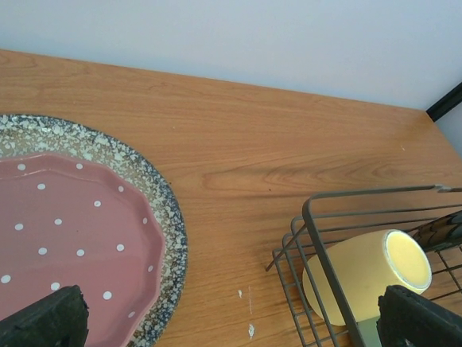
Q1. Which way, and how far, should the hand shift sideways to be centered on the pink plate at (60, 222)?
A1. 15.3 cm to the left

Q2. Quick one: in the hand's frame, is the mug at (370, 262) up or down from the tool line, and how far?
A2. 9.8 cm down

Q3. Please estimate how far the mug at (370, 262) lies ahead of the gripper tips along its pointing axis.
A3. About 15.0 cm

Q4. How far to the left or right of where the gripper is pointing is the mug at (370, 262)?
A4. 12.3 cm to the right

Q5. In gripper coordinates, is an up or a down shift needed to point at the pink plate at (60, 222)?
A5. Down

